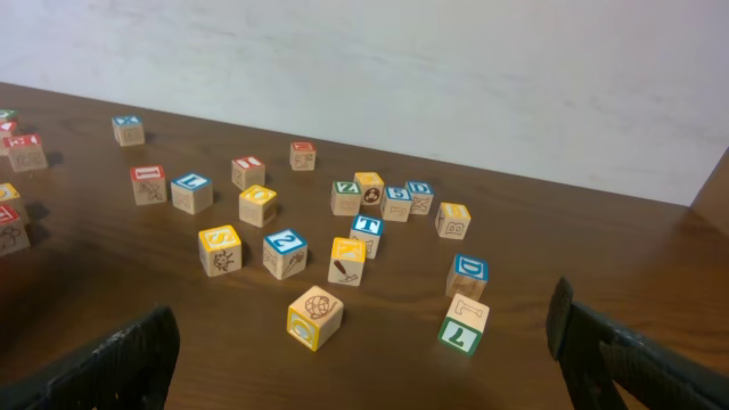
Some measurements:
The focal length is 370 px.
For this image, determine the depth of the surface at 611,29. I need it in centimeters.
about 50.9 cm

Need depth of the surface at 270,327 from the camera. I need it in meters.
about 0.289 m

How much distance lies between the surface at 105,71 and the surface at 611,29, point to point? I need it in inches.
about 29.8 in

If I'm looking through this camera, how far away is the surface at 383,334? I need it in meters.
about 0.301 m

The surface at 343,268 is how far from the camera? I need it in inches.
about 13.0 in

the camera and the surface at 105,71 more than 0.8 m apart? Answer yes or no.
no

